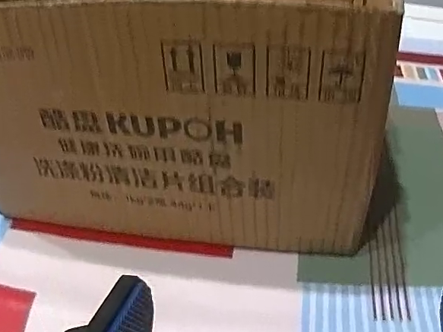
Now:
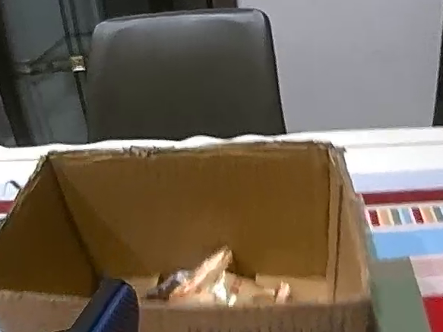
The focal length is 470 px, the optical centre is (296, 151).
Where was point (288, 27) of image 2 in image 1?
out of view
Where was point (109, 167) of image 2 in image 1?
out of view
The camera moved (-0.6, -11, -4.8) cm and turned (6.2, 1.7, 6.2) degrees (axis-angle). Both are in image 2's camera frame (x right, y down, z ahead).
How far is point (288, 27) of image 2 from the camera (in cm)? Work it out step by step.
In image 1: out of view, so can't triangulate
Depth by eye: about 130.1 cm
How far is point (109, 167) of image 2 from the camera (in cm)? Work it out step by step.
In image 1: out of view, so can't triangulate
Depth by eye: about 34.4 cm
